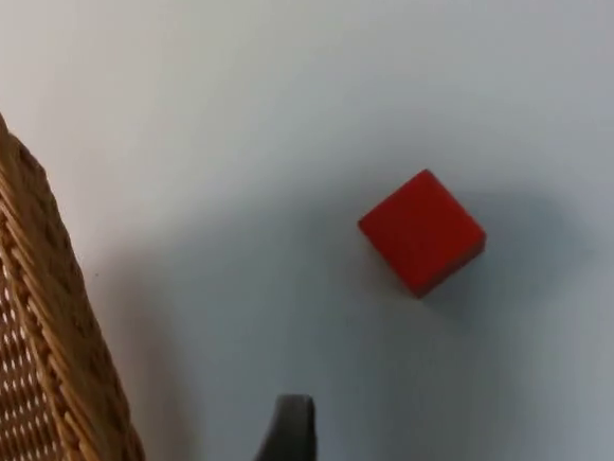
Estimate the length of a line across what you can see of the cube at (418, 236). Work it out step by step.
Actual span: about 4.8 cm
Edge pixels: (386, 262), (460, 204)
Apparent span = sqrt((460 - 386)^2 + (262 - 204)^2) = 94 px
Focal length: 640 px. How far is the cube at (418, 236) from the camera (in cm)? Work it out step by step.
Distance = focal length * actual span / apparent span = 640 * 4.8 / 94 = 32.7 cm
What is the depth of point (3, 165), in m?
0.328
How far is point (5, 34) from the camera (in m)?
0.516
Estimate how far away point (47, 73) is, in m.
0.497
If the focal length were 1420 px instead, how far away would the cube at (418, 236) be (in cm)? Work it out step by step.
Distance = focal length * actual span / apparent span = 1420 * 4.8 / 94 = 72.5 cm
